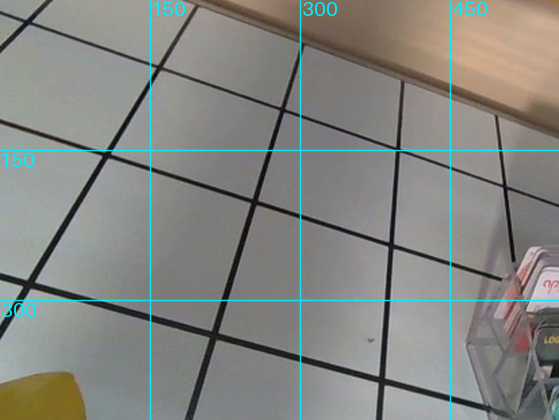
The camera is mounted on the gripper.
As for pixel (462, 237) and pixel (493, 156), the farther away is pixel (493, 156).
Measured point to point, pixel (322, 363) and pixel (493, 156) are 266 millimetres apart.
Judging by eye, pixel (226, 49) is 457 millimetres from the camera.
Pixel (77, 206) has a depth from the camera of 331 millimetres.
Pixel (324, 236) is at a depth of 360 millimetres.
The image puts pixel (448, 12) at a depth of 480 millimetres.
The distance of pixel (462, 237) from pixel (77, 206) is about 264 millimetres.
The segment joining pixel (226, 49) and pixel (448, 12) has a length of 207 millimetres.
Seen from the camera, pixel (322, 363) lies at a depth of 304 millimetres.
